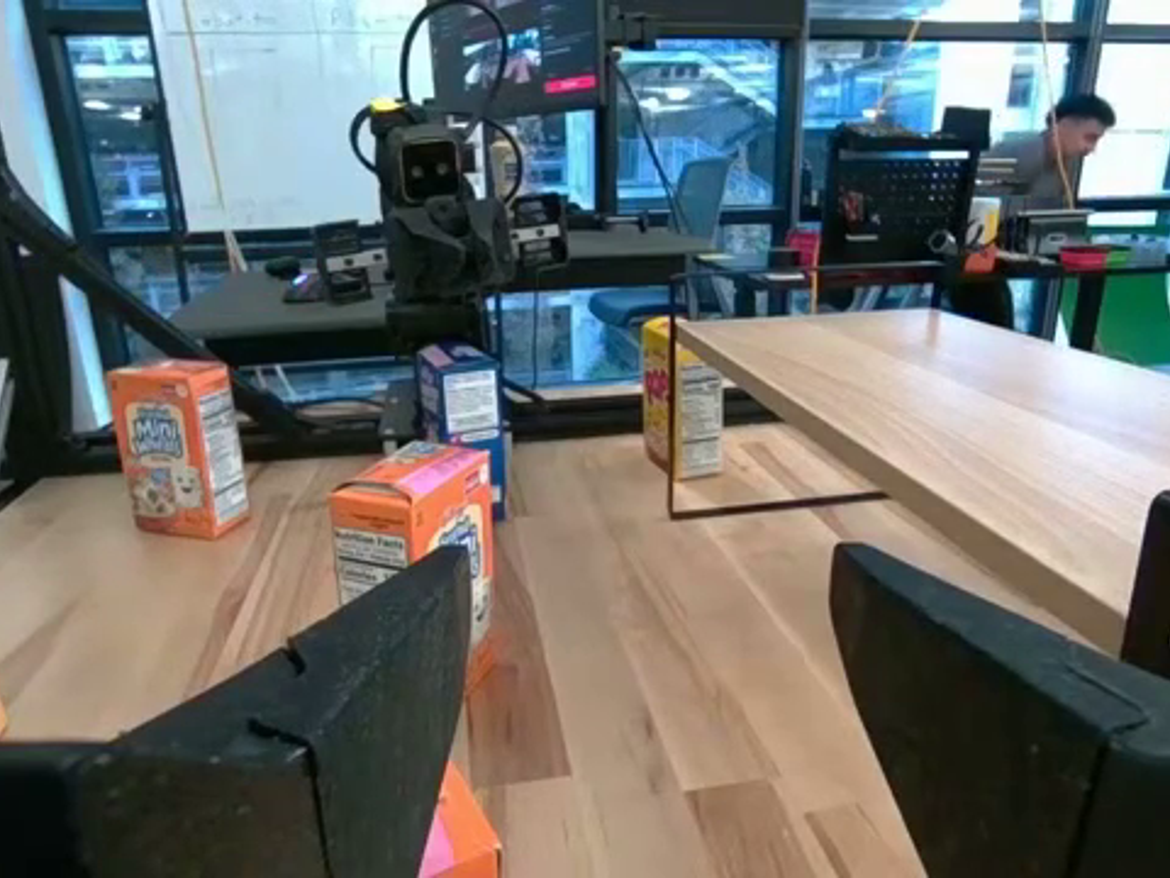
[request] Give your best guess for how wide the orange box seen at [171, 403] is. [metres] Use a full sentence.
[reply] To fit around the orange box seen at [171, 403], the fingers should spread 0.082 m.
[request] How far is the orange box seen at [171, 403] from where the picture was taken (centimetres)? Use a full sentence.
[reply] From where the picture was taken, the orange box seen at [171, 403] is about 54.3 cm away.
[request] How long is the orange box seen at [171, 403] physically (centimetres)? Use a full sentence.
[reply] The estimate for the length of the orange box seen at [171, 403] is 12.6 cm.
